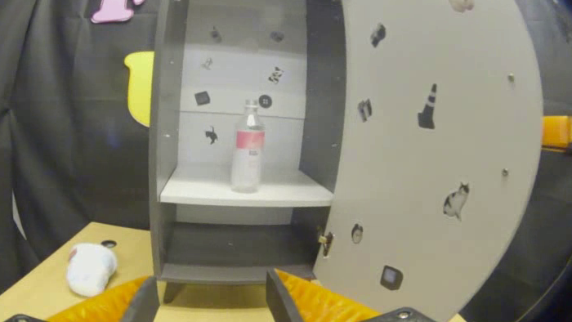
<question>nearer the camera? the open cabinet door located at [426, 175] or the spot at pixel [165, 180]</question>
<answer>The open cabinet door located at [426, 175]</answer>
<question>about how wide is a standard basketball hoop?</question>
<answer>a standard basketball hoop is about 18 inches (46 cm) across on the inside.</answer>
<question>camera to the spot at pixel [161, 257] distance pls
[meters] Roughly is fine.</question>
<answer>0.50 m</answer>
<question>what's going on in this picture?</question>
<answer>a small grey and white cabinet stands open on a wooden surface with a clear bottle on its shelf, and the door is dotted with little stickers.</answer>
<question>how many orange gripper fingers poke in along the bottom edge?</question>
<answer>two</answer>
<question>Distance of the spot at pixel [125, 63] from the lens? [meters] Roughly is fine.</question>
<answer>0.77 m</answer>
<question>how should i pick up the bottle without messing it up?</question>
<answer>hold it gently around the middle and lift it straight up so it doesn't get squashed or tip over.</answer>
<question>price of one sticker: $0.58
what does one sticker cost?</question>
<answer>one sticker costs $0.58.</answer>
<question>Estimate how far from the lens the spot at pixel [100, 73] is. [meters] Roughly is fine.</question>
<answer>0.75 m</answer>
